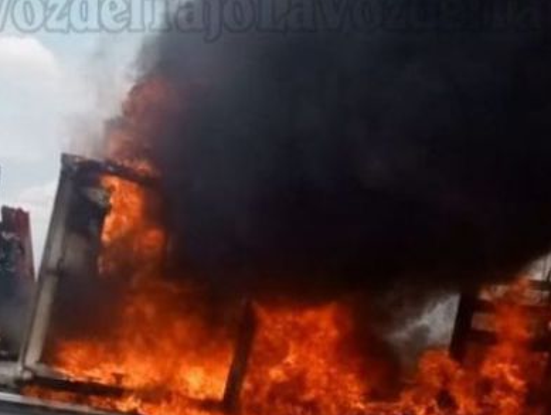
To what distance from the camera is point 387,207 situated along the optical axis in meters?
12.4

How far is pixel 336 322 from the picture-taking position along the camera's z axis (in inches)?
487

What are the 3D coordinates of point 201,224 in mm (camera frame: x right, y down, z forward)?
(-708, 163, 12434)

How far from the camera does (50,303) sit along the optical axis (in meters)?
11.9

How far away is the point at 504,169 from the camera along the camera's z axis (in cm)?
1188

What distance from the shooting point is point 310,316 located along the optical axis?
40.2 feet

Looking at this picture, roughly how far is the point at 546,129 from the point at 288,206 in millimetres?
2578

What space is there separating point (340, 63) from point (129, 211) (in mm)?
2442

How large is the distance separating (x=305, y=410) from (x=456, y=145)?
9.19ft

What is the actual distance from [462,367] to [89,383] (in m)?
3.42

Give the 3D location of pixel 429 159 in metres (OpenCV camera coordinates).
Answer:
(1.41, -0.44, 11.92)

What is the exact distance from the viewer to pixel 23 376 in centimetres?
1186

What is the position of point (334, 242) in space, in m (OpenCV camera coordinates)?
(0.57, 0.34, 12.55)

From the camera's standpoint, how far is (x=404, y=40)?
12.1 metres

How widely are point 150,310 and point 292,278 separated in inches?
54.8

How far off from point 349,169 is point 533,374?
2.53 metres

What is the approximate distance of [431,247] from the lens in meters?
12.4

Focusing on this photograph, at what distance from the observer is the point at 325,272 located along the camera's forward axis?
1249cm
